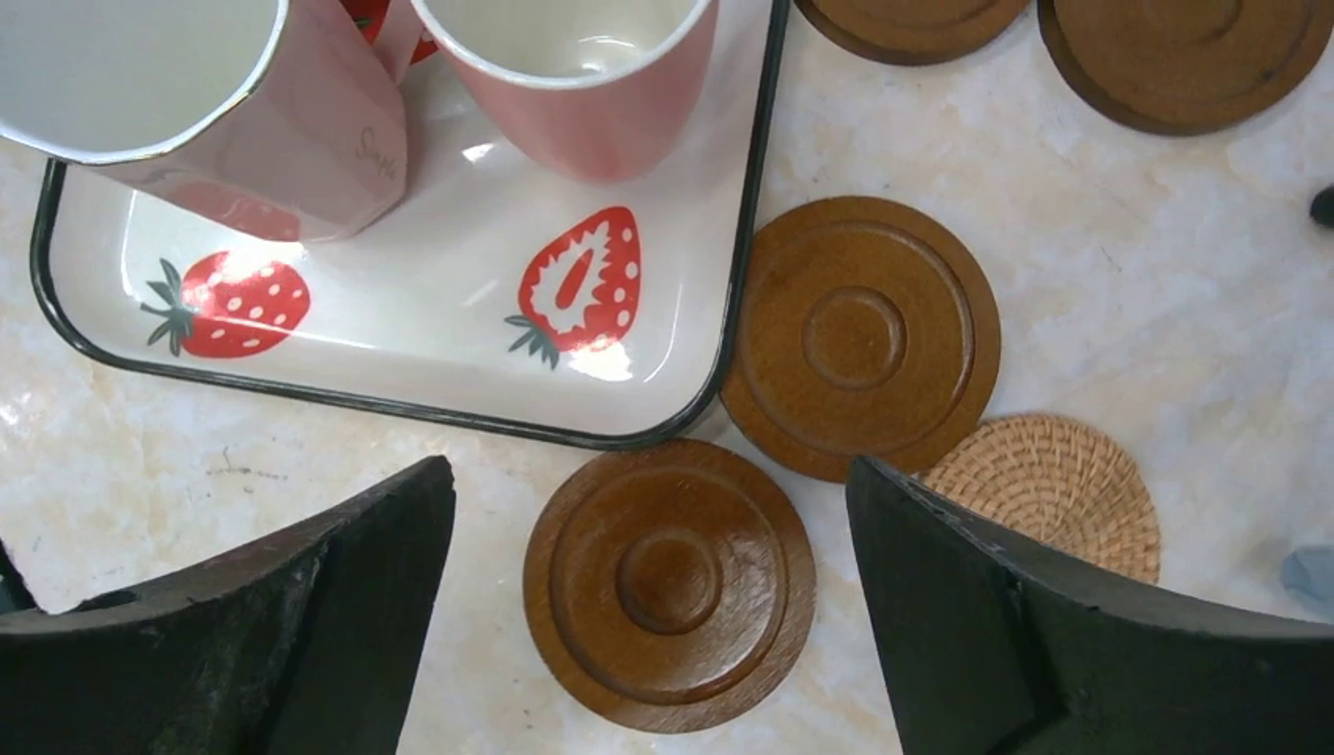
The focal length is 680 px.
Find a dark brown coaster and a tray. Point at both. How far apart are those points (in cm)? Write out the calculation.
Dark brown coaster: at (669, 567), depth ≈ 25.8 cm
Tray: at (390, 310), depth ≈ 26.8 cm
Gap across the image ≈ 14.8 cm
Depth gap = 26.8 − 25.8 = 1.0 cm
Distance = √(gap across the image² + depth gap²) = √(14.8² + 1.0²) = 14.8 cm
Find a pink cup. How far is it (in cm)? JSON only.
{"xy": [595, 43], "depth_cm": 27.3}
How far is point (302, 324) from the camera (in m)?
0.268
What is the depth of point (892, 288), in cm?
25.9
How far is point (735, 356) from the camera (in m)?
0.258
